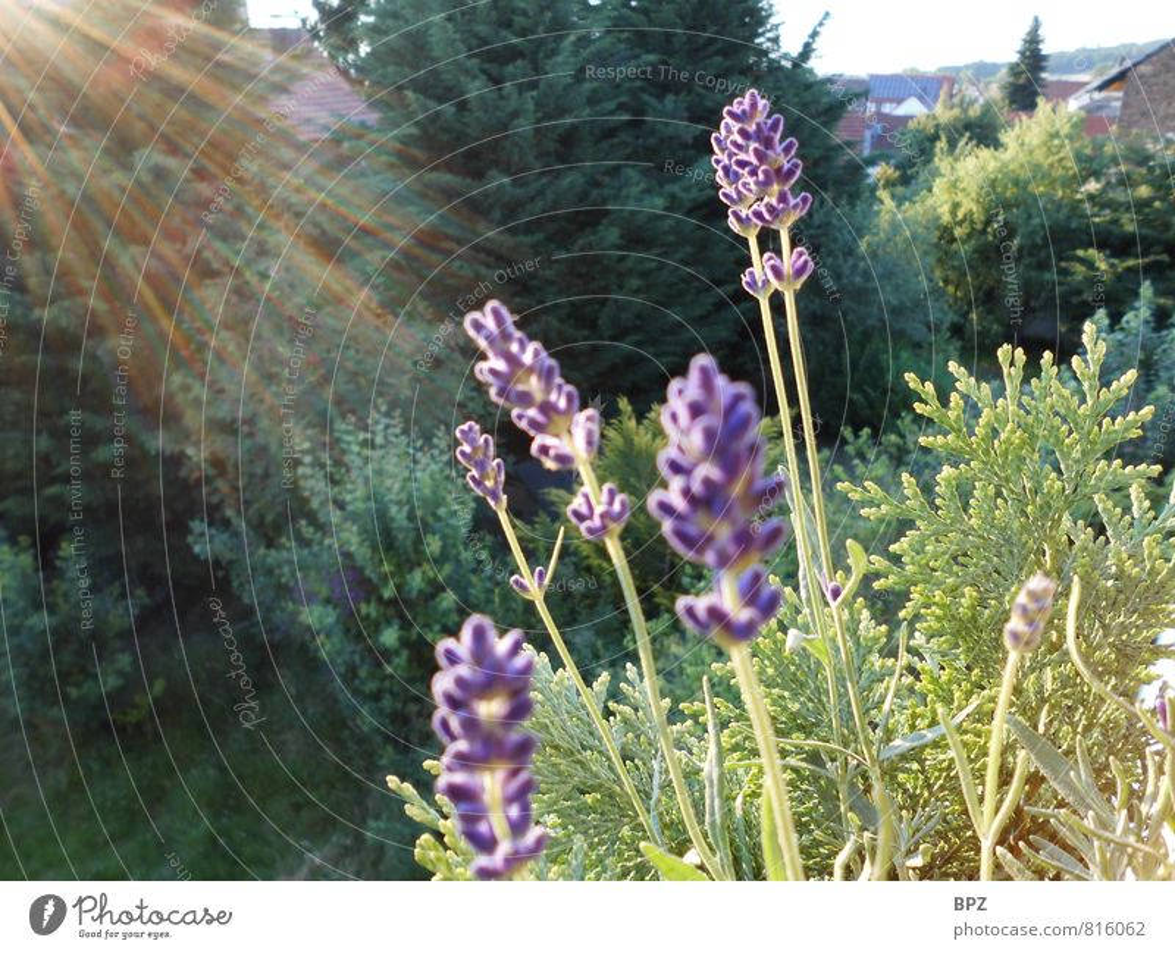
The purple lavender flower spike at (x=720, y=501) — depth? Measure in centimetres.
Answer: It's about 26.1 cm away.
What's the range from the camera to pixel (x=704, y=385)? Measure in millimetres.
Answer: Looks like 259 mm.
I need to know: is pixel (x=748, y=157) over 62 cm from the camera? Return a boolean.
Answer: False
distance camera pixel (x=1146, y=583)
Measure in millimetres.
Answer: Roughly 390 mm from the viewpoint.
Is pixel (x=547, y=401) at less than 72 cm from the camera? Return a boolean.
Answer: True
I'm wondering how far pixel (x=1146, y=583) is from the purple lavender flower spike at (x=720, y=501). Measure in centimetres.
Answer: Best guess: 17.7 cm.
